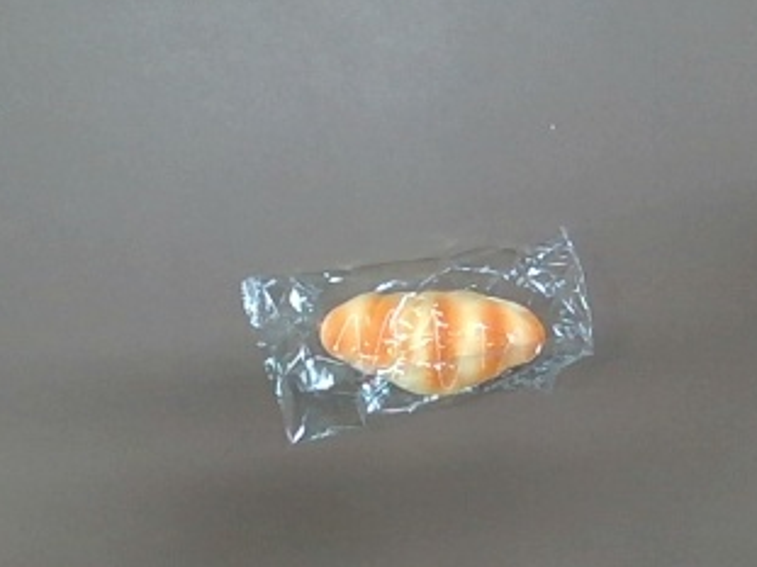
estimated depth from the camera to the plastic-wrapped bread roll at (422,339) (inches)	21.4
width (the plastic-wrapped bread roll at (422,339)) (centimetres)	6.5
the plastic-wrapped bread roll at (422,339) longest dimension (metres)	0.131
